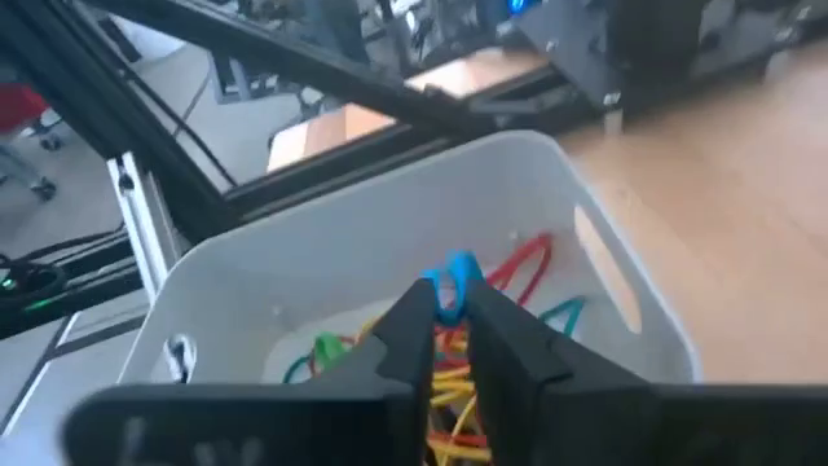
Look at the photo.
Which way to the pale grey-white shallow plastic bin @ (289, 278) from the tool tip, left or right?

left

Going 6 cm along the direction the fingers point: short of the pale grey-white shallow plastic bin still? Yes or no?

Yes.

